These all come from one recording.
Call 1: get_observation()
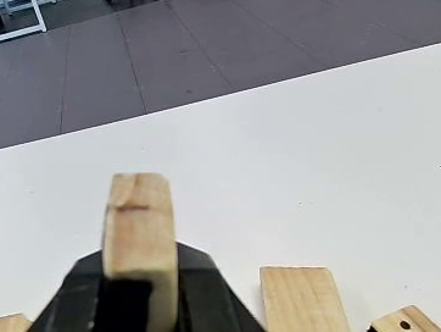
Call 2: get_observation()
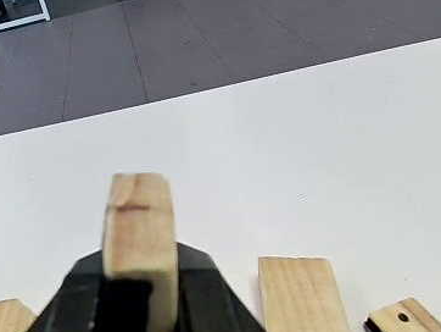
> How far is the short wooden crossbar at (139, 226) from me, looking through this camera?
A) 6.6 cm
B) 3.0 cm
A) 6.6 cm
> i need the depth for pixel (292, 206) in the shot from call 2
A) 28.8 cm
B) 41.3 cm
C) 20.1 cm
A) 28.8 cm
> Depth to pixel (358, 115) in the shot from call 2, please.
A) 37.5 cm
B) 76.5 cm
A) 37.5 cm
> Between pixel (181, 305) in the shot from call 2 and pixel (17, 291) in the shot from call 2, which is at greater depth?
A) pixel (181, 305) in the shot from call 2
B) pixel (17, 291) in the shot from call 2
B) pixel (17, 291) in the shot from call 2
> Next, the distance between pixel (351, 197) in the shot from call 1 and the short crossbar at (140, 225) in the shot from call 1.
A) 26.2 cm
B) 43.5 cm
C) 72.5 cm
A) 26.2 cm
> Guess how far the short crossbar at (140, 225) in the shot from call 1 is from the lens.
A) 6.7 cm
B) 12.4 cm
A) 6.7 cm
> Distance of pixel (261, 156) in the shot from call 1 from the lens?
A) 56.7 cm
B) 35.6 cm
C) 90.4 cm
B) 35.6 cm
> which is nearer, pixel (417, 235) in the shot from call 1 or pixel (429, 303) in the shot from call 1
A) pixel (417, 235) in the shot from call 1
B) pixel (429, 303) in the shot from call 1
B) pixel (429, 303) in the shot from call 1
